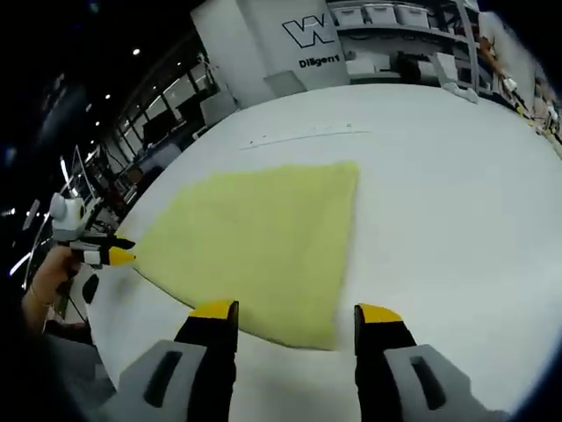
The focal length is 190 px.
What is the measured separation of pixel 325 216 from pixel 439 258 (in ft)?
0.397

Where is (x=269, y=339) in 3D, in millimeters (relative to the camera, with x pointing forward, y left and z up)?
(122, 17, -93)

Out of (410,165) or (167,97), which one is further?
(167,97)

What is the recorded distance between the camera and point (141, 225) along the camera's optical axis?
0.354 metres

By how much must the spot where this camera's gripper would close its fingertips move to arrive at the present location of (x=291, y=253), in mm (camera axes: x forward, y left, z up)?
(44, 11, 24)

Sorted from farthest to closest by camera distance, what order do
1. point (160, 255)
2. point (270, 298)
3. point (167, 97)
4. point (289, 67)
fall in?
point (167, 97)
point (289, 67)
point (160, 255)
point (270, 298)

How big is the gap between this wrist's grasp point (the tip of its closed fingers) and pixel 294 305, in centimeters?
1.7

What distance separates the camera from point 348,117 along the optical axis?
0.371 m

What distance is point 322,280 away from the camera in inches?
5.64

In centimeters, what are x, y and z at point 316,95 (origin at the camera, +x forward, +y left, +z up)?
(64.8, -10.7, 52.5)

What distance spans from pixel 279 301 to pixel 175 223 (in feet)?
0.810

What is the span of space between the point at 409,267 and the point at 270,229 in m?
0.143

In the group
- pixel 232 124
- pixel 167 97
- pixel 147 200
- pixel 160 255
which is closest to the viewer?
pixel 160 255

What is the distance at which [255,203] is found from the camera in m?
0.240

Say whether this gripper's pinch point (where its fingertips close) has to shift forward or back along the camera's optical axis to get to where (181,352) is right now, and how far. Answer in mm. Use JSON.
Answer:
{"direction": "back", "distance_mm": 77}

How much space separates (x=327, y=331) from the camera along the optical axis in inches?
4.49

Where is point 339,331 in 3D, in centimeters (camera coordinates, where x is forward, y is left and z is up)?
(11.3, -3.5, -8.0)

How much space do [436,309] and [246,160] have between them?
0.382 m

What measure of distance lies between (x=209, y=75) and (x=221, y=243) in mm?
2649

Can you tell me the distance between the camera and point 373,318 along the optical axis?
0.080m

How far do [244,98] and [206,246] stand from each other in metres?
2.504

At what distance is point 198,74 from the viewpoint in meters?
2.337

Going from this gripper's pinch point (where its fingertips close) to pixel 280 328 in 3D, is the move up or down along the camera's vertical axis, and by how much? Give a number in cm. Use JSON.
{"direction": "down", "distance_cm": 2.9}

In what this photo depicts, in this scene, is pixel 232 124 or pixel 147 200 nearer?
pixel 147 200

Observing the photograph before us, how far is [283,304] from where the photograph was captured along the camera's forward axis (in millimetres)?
140

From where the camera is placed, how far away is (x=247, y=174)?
0.991 ft
